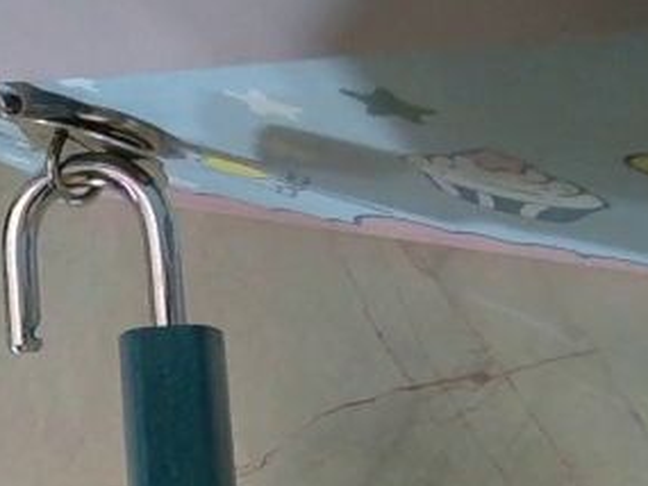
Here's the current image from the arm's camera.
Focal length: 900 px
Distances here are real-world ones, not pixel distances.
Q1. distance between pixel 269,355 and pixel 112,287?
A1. About 4.8 centimetres, straight-line.

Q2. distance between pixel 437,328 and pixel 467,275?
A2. About 0.8 centimetres, straight-line.

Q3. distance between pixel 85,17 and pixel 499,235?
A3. About 5.8 centimetres, straight-line.

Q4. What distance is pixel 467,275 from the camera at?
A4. Maybe 11.8 centimetres.

